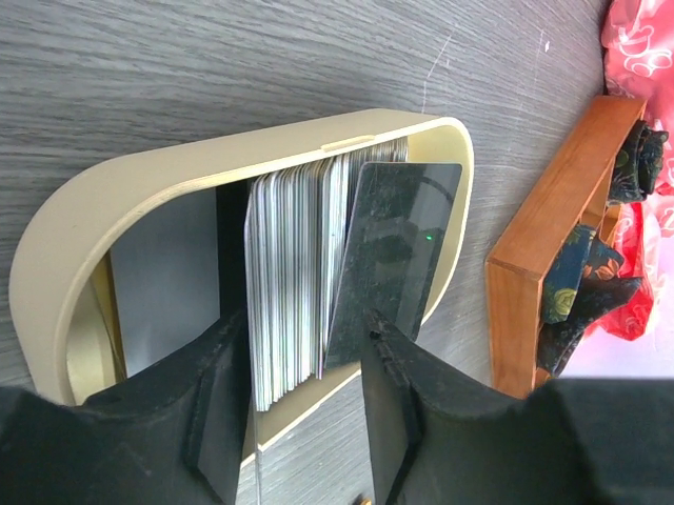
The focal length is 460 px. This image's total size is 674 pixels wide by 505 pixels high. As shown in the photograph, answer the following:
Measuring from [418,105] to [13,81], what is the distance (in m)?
0.188

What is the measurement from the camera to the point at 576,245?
396 millimetres

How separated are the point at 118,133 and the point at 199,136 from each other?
0.028m

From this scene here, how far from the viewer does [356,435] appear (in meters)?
0.318

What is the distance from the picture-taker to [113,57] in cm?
12.0

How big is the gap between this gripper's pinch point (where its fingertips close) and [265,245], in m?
0.028

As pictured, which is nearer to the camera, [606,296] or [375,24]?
[375,24]

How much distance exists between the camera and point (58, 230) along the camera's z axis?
0.098 metres

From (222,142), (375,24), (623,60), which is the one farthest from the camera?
(623,60)

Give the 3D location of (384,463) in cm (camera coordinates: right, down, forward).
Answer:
(1.0, 4.3, 9.2)

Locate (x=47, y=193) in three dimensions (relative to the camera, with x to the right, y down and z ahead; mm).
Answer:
(-78, -16, 118)

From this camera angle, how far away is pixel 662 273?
0.685 meters

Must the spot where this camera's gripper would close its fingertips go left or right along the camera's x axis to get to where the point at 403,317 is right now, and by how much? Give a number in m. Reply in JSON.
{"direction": "right", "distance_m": 0.038}

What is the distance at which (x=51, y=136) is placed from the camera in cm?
11.4

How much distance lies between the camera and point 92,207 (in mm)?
97

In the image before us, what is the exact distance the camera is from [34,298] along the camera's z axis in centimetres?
9.7

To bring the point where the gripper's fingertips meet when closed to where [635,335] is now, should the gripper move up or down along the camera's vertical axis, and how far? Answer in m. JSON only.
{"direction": "down", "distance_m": 0.098}

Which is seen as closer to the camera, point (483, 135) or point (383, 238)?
point (383, 238)

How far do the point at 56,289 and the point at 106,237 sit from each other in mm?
16

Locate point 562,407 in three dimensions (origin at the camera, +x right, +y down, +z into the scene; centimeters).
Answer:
(1.7, 1.1, 3.4)

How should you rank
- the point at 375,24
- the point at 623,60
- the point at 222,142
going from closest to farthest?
the point at 222,142 → the point at 375,24 → the point at 623,60

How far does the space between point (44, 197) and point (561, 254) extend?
0.387 meters

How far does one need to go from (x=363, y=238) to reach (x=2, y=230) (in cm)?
10.7

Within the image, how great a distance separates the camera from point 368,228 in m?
0.160

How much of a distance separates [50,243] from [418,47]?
0.195 metres

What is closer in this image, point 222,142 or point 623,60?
point 222,142

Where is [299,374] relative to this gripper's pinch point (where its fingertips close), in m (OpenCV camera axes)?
(-0.003, 0.025, 0.014)
